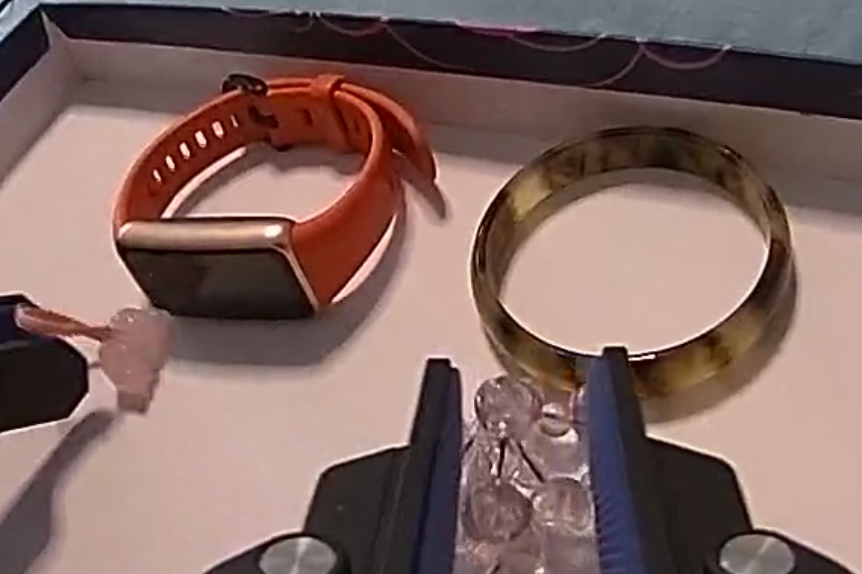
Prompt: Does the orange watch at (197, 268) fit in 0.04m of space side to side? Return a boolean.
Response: False

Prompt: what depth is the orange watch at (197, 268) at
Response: About 0.182m

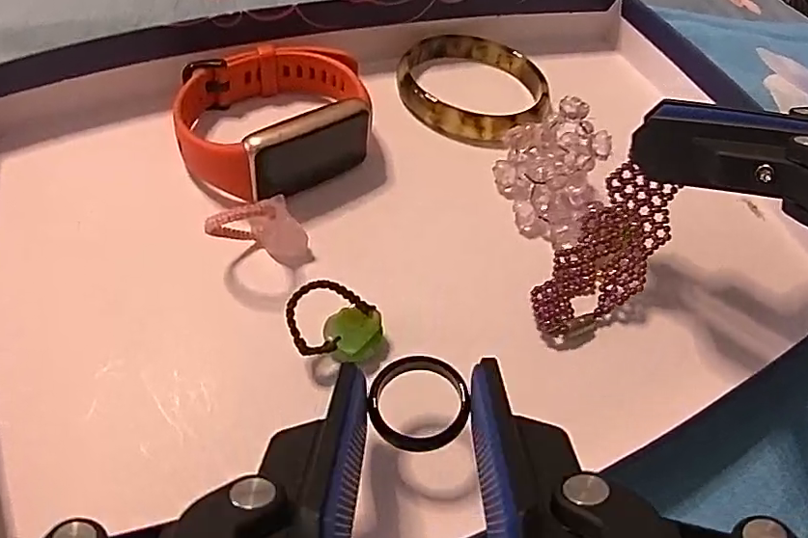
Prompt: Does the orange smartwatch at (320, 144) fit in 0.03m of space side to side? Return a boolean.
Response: False

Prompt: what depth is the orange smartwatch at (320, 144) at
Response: About 0.177m

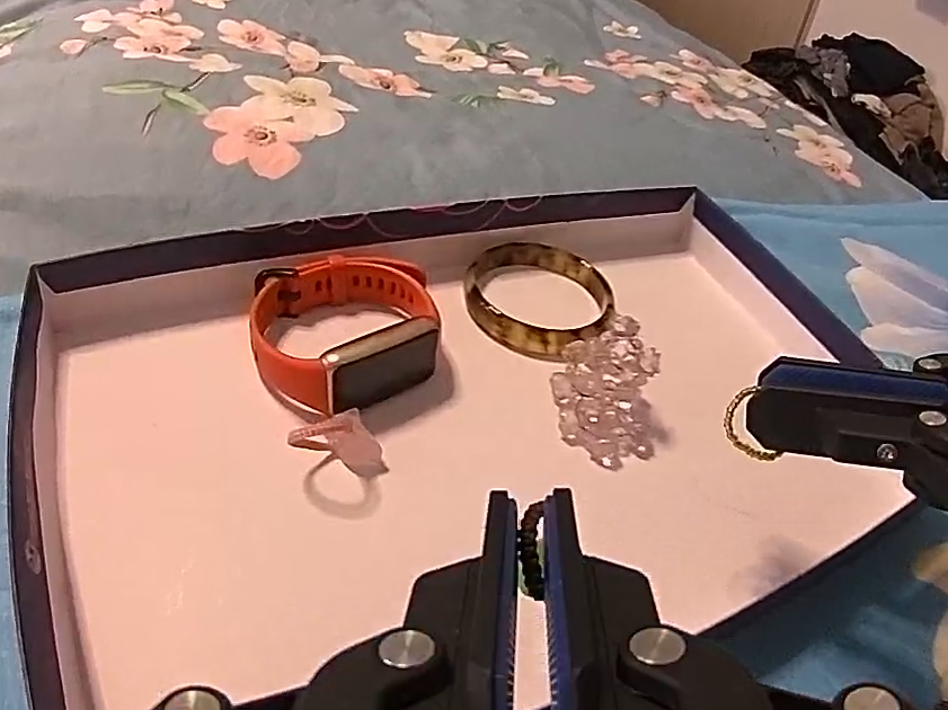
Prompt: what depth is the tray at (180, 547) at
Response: About 0.170m

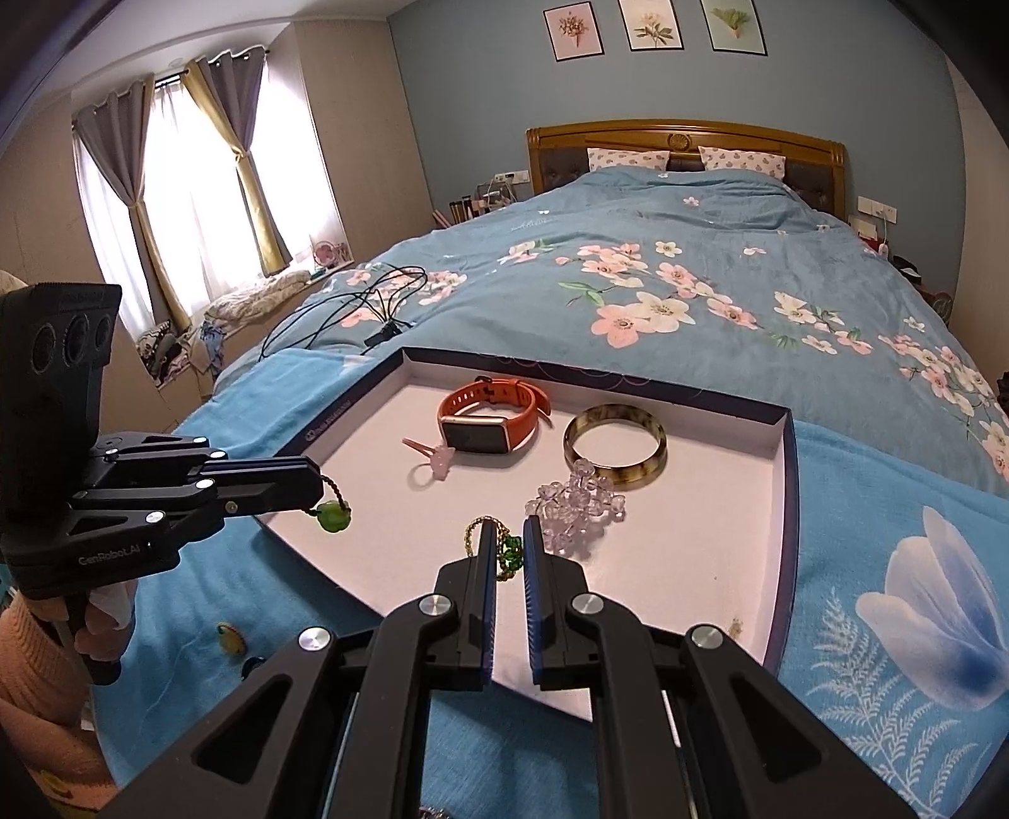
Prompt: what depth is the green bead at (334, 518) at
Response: About 0.152m

